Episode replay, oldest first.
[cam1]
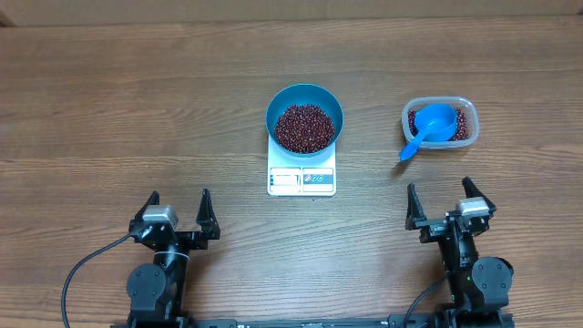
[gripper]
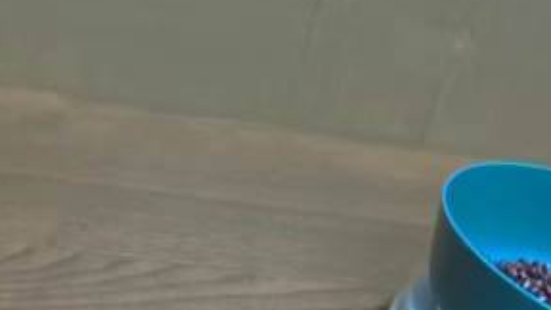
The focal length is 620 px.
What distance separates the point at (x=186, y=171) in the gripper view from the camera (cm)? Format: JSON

{"answer_cm": 50.7}

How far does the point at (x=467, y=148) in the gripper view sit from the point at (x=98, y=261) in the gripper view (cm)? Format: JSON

{"answer_cm": 45.2}

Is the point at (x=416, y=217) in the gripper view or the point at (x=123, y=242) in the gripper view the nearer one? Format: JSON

{"answer": "point at (x=123, y=242) in the gripper view"}

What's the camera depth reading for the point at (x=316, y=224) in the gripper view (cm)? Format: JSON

{"answer_cm": 48.3}

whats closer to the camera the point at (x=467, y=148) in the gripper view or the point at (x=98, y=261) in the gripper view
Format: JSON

{"answer": "point at (x=98, y=261) in the gripper view"}

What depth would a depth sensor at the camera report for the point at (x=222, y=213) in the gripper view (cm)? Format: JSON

{"answer_cm": 46.4}

